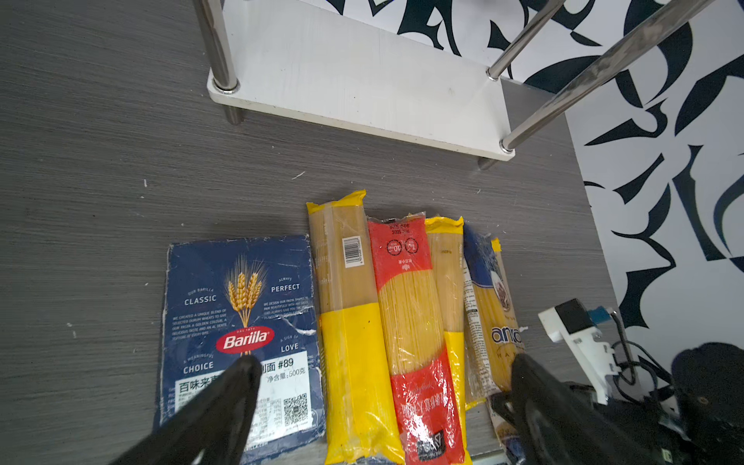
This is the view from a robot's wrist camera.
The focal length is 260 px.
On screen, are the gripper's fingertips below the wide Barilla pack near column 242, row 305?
yes
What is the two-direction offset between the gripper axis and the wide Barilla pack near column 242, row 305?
left: 13.8 centimetres, then down: 9.9 centimetres
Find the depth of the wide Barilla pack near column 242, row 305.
26.1 centimetres
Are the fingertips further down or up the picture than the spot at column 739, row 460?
up
